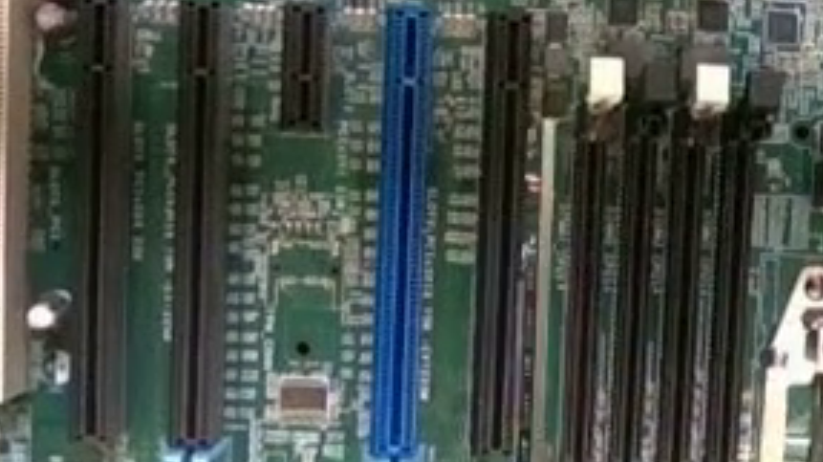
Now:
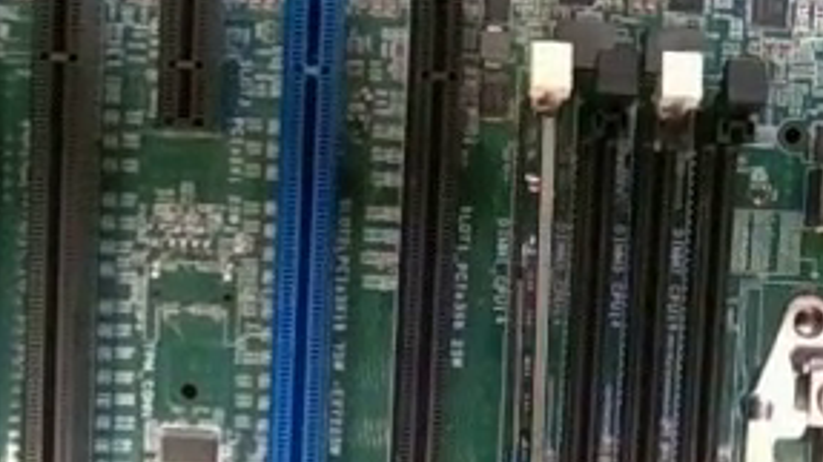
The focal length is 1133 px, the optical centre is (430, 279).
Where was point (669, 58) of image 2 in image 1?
[702, 70]
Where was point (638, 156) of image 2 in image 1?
[674, 150]
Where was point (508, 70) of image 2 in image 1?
[567, 80]
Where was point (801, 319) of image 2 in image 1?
[810, 285]
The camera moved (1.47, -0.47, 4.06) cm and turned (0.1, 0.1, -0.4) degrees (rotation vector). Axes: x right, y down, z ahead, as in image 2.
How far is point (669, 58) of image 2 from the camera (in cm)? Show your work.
Same point in image 1: (702, 70)
Lens distortion: small
With the camera's turn undone = (702, 70) rotated by (-0.1, -0.1, 0.4) degrees = (701, 74)
Parallax in x = 701 - 669 = 32 px
Pixels from centre = 701 - 430 = 271 px
Depth = (focal length · move right - pixels from centre · move ahead) / parallax = (1133 · 1.47 - 271 · 4.06) / 32 = (1665.51 - 1100.26) / 32 = 565.25 / 32 = 17.7 cm
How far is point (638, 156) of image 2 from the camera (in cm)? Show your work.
Same point in image 1: (674, 150)
Lens distortion: small
With the camera's turn undone = (674, 150) rotated by (-0.1, -0.1, 0.4) degrees = (673, 154)
Parallax in x = 673 - 638 = 35 px
Pixels from centre = 673 - 430 = 243 px
Depth = (focal length · move right - pixels from centre · move ahead) / parallax = (1133 · 1.47 - 243 · 4.06) / 35 = (1665.51 - 986.58) / 35 = 678.93 / 35 = 19.4 cm
